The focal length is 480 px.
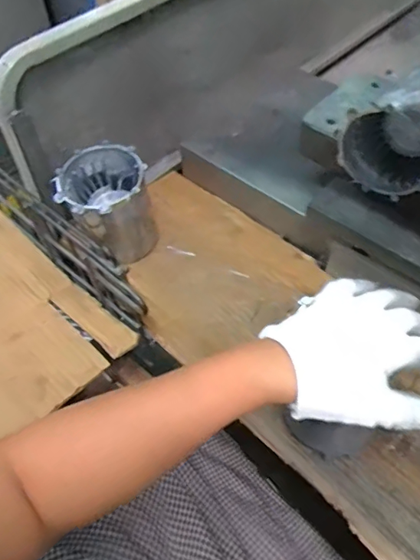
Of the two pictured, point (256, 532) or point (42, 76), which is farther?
point (256, 532)

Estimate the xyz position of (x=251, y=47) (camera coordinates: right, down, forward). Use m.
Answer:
(0.062, -0.348, 0.725)

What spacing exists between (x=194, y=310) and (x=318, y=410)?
237 millimetres

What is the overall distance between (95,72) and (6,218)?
222 millimetres

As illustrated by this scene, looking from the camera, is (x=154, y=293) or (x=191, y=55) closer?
(x=154, y=293)

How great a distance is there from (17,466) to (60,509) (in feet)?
0.135

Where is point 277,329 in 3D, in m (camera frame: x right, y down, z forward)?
(0.052, 0.038, 0.376)

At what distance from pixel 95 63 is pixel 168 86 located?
13.9 centimetres

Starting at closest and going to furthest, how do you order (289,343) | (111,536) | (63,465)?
(63,465), (289,343), (111,536)

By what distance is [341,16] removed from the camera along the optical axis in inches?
36.82

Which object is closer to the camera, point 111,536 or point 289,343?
point 289,343

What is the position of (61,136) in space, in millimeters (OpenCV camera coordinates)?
(-180, -174, 586)

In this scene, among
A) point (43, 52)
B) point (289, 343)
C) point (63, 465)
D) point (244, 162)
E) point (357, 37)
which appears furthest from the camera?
point (357, 37)

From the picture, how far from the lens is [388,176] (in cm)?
51.2

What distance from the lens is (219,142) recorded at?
623 millimetres

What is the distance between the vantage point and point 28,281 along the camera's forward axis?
587 mm

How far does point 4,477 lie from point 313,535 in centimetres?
54.7

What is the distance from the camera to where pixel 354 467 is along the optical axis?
0.444 m

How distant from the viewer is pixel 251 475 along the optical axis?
78.6cm

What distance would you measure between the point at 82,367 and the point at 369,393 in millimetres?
301

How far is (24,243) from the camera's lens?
24.03 inches

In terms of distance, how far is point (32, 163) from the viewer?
580mm

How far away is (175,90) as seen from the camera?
2.227ft
